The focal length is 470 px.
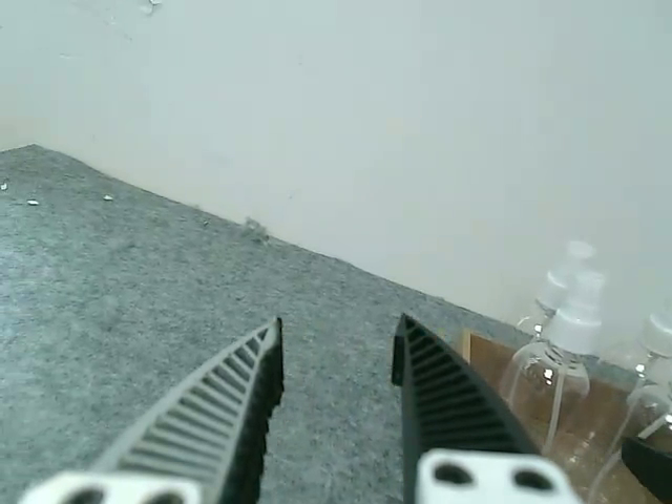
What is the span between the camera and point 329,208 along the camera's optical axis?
1.639 feet

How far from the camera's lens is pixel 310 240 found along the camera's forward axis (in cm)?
51.2

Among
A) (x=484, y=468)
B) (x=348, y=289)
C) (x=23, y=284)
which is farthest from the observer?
(x=348, y=289)

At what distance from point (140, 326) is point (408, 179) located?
0.905 feet

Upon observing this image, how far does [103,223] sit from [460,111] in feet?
1.128

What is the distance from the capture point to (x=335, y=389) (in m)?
0.335

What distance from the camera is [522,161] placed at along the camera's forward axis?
422mm

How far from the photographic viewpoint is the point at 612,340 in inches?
18.25

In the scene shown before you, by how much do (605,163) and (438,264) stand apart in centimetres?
17.2

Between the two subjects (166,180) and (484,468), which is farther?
(166,180)

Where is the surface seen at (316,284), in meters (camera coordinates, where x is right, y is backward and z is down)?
(-0.016, -0.444, 0.028)

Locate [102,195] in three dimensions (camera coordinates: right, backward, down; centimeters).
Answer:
(-23.6, -48.5, -6.0)

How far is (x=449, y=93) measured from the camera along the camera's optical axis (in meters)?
0.420

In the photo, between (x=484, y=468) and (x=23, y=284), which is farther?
(x=23, y=284)

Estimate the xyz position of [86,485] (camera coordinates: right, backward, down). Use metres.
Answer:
(-0.037, -0.071, 0.034)

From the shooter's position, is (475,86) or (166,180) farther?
(166,180)

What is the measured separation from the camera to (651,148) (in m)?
0.393

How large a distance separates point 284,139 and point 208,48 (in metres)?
0.115

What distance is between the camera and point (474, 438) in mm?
93

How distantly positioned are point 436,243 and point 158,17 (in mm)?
359

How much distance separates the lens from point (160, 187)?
1.796 feet

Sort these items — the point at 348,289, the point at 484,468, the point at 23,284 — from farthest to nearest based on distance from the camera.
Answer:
the point at 348,289 → the point at 23,284 → the point at 484,468

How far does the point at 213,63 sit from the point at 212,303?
0.252m
